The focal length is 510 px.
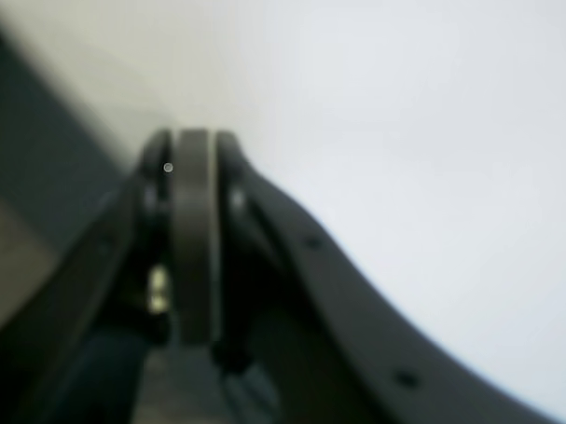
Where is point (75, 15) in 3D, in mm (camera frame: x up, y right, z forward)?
(44, -46, 108)

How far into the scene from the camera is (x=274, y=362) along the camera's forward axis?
0.087 meters

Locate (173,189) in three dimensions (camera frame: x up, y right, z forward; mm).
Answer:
(4, -20, 93)

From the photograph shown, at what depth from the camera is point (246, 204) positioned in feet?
0.304

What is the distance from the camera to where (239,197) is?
9.3 centimetres

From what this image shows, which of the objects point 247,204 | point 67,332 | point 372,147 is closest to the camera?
point 67,332

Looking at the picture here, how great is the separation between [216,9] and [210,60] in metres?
0.011

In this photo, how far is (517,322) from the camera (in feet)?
0.518

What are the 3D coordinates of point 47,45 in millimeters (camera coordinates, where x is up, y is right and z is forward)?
(38, -54, 110)

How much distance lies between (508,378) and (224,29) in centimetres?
13.2

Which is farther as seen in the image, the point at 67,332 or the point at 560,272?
the point at 560,272

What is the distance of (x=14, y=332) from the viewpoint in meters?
0.060

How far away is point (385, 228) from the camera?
0.459 ft

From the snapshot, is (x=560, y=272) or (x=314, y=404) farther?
(x=560, y=272)

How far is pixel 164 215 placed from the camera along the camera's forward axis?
0.303 ft

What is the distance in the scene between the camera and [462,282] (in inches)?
5.91

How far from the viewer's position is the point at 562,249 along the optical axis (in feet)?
0.486

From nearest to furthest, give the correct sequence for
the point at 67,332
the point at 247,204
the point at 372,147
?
1. the point at 67,332
2. the point at 247,204
3. the point at 372,147

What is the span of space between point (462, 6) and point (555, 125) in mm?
38

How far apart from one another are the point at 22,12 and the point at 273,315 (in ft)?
0.283

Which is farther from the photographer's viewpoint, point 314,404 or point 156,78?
point 156,78

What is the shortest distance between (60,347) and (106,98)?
74mm

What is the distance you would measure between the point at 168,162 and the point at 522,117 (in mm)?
86
